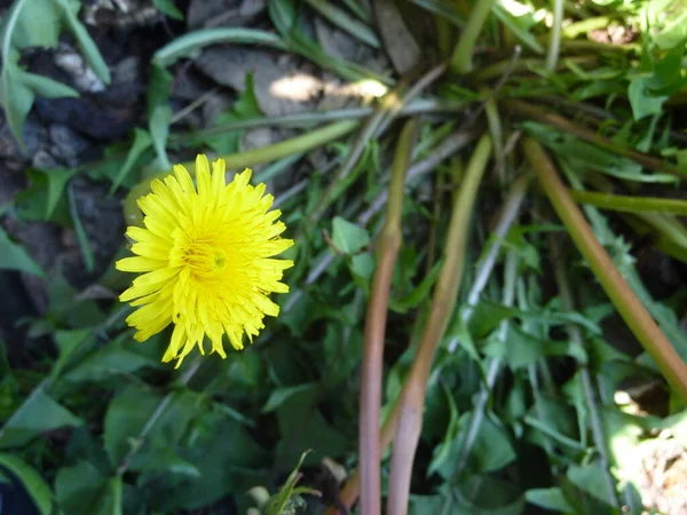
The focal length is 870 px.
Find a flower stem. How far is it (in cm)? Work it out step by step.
Location: (245, 161)
Edges: (124, 203), (357, 123)
Span in pixels = √((357 - 124)² + (203 - 123)²) = 246 px
Actual span ≈ 6.3 cm
Depth = focal length × actual span / span in pixels = 870 × 6.3 / 246 = 22.3 cm
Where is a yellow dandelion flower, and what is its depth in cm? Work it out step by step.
Location: (205, 259)
Edges: (178, 364), (223, 163)
Span in pixels = √((223 - 178)² + (364 - 163)²) = 206 px
Actual span ≈ 4.0 cm
Depth = focal length × actual span / span in pixels = 870 × 4.0 / 206 = 16.9 cm
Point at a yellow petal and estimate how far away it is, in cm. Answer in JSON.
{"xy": [139, 264], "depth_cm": 16.3}
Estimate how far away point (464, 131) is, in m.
0.243
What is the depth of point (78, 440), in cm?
23.1
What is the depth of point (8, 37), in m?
0.202
